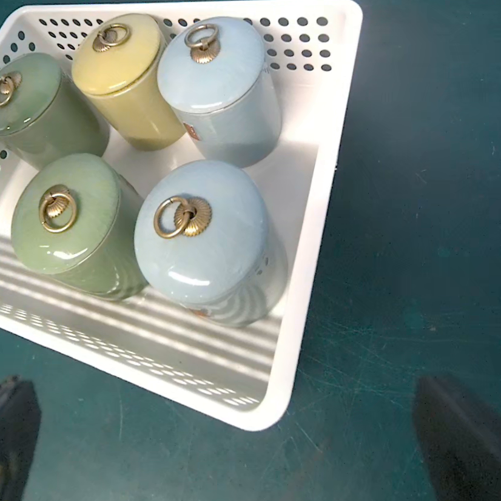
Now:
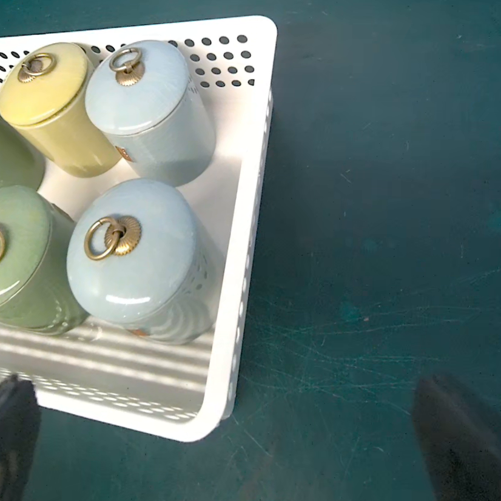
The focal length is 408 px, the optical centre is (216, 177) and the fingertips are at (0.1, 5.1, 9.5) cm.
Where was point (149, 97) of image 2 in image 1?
[223, 77]
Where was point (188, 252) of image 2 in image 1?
[257, 240]
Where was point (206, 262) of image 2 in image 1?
[268, 249]
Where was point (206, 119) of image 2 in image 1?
[275, 101]
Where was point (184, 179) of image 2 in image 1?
[249, 161]
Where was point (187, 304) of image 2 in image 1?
[246, 289]
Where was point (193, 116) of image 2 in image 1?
[263, 97]
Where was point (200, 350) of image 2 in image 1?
[255, 336]
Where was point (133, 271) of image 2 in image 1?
[201, 253]
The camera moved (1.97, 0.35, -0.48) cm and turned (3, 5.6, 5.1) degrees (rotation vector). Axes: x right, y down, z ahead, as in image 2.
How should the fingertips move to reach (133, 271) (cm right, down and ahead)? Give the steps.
Same point in image 1: (201, 253)
Lens distortion: small
Without the rotation = (201, 253) rotated by (-3, -5.6, -5.1) degrees = (168, 279)
Shift in x = 168 - 133 = 35 px
Pixels from centre = 168 - 216 = -48 px
Depth = (focal length * move right - pixels from centre * move ahead) / shift = (408 * 1.97 - (-48) * (-0.48)) / 35 = (803.76 - 23.04) / 35 = 780.72 / 35 = 22.3 cm
Right of the camera ~ -4.6 cm
Down from the camera ~ 4.8 cm
From the fingertips = (right, down, depth) - fingertips = (-4.6, 4.8, 22.3) - (0.1, 5.1, 9.5) = (-4.7, -0.3, 12.8) cm
Between the fingers? no
